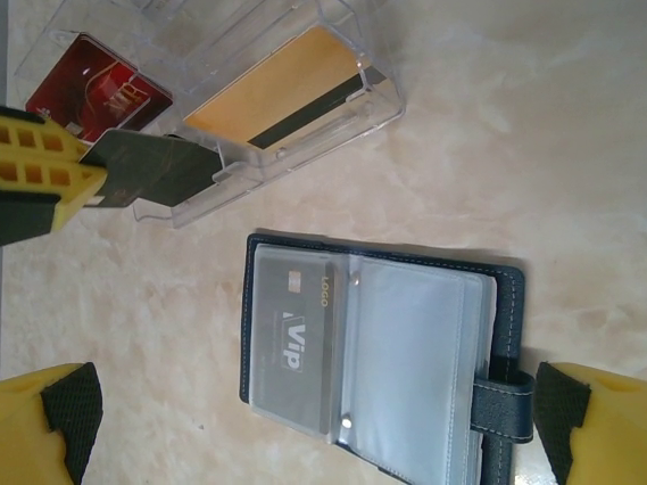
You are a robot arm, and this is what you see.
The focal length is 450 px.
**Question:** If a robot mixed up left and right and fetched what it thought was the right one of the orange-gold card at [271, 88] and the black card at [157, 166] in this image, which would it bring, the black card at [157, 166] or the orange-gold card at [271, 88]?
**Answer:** The black card

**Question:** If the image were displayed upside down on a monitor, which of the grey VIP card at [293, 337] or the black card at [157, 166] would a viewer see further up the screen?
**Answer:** The grey VIP card

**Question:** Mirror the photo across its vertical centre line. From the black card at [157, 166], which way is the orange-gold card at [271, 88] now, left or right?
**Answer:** Left

